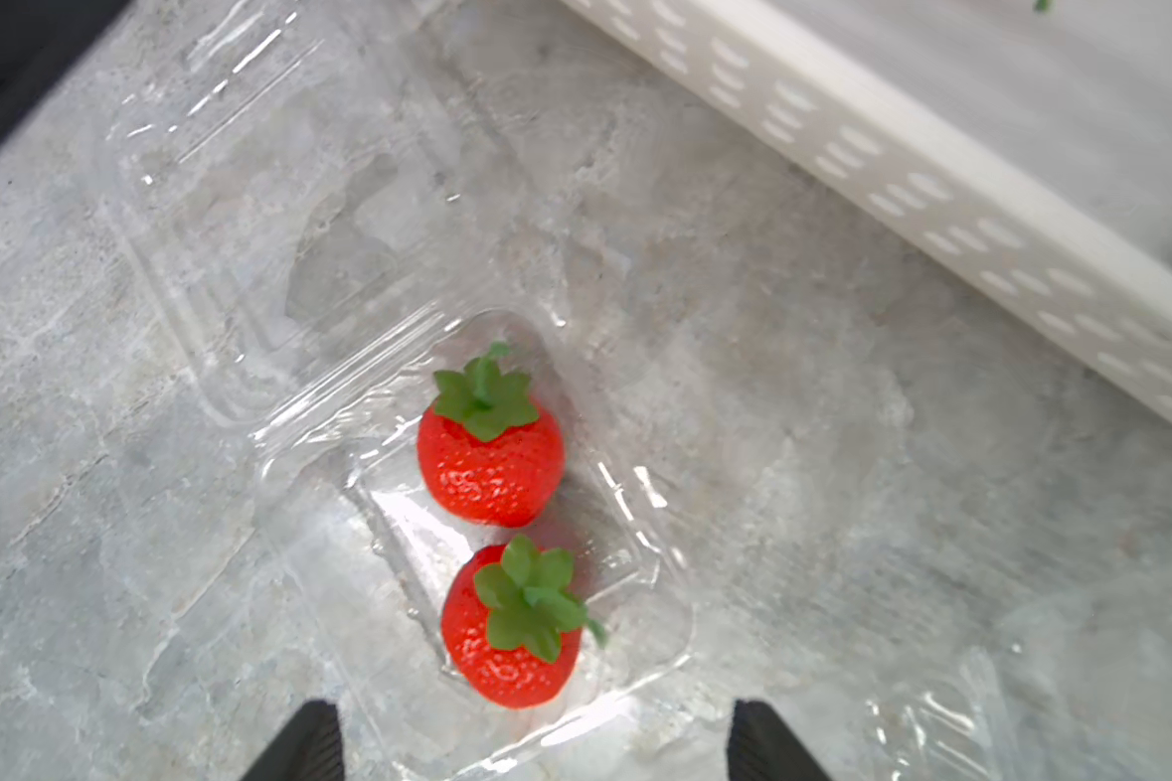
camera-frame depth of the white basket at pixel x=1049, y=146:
171 mm
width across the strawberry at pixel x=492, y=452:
38 mm
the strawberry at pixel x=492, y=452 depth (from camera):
177 mm
